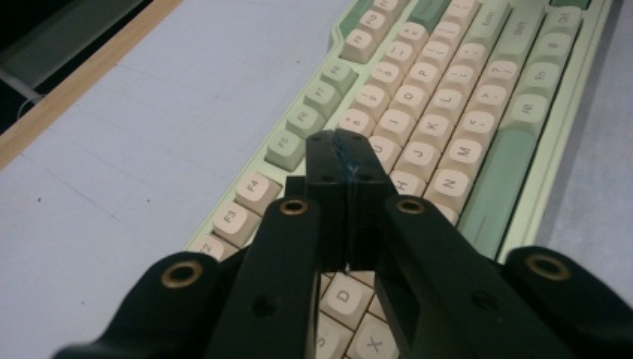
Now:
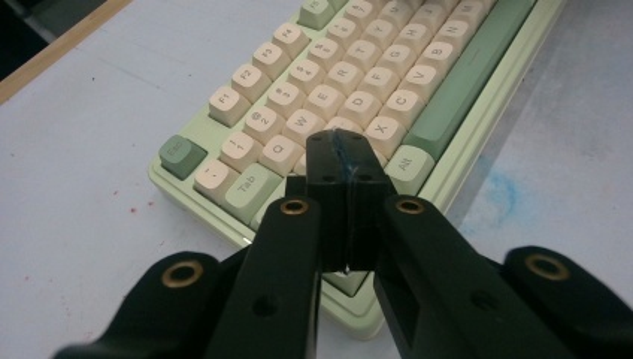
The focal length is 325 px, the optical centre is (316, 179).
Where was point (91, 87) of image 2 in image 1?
[37, 212]
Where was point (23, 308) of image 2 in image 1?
out of view
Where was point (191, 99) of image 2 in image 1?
[150, 236]
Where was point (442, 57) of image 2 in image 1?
hidden
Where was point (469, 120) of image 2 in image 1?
hidden
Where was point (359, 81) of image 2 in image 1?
hidden
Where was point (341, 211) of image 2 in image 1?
on the gripper
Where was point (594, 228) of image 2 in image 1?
out of view
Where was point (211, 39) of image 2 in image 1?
[172, 150]
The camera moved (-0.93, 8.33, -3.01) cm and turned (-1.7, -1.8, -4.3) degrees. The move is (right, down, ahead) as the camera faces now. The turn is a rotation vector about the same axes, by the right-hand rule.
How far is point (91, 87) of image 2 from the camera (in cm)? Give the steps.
Match in image 1: (37, 212)
Lens distortion: small
Corrected for the turn = (37, 212) rotated by (1.7, 1.8, 4.3) degrees = (53, 182)
Disparity in y = 182 - 87 = 95 px
Pixels from centre = 182 - 179 = 3 px
Depth = (focal length * move down - pixels from centre * move ahead) / disparity = (325 * 8.33 - 3 * (-3.01)) / 95 = (2707.25 - (-9.03)) / 95 = 2716.28 / 95 = 28.6 cm
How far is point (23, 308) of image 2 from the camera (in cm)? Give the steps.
Match in image 1: out of view, so can't triangulate
Depth by eye ~ 18.2 cm
